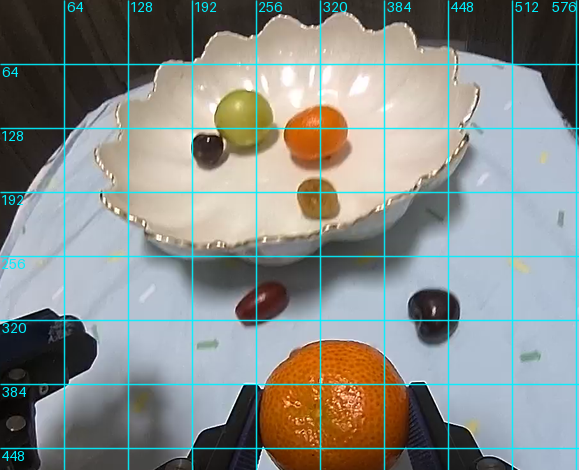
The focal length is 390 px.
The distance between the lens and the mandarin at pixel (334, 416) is 0.089 m.
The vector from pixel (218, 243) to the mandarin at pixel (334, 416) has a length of 0.135 m.
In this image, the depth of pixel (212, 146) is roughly 0.318 m.
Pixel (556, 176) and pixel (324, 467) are 0.284 m apart.
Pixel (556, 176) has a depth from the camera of 0.255 m.
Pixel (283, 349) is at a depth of 0.223 m.
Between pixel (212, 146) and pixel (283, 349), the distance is 0.180 m.
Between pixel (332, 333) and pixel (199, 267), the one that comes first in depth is pixel (332, 333).
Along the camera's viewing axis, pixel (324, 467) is 0.083 m out.
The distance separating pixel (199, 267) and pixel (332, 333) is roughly 0.107 m.
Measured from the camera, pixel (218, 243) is 0.208 m away.
